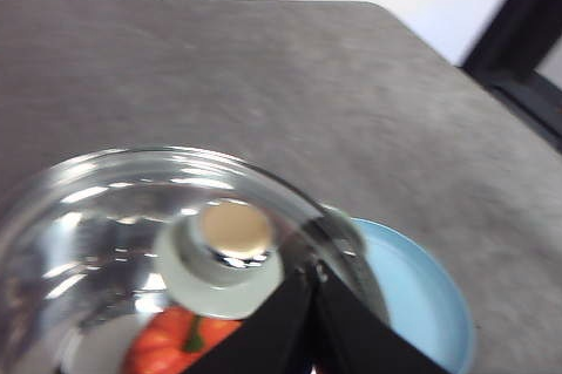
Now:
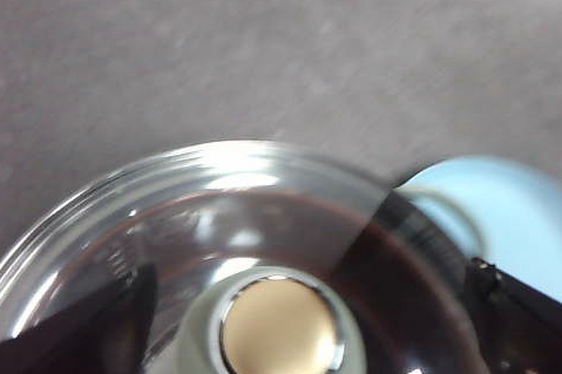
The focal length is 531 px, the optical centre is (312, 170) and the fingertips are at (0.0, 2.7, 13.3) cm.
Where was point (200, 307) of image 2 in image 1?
[175, 225]
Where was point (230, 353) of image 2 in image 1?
[202, 233]
